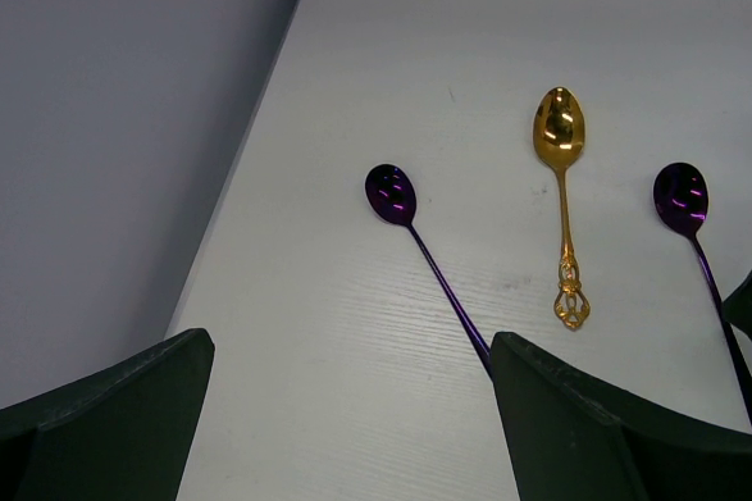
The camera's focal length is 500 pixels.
Suppose each object is pasted where the other one was. Is the dark purple spoon at (390,191) now to the right or left of the gold spoon at (560,121)? -> right
Trimming one side off the image so that the gold spoon at (560,121) stays in, which side goes, the left or right? -> left
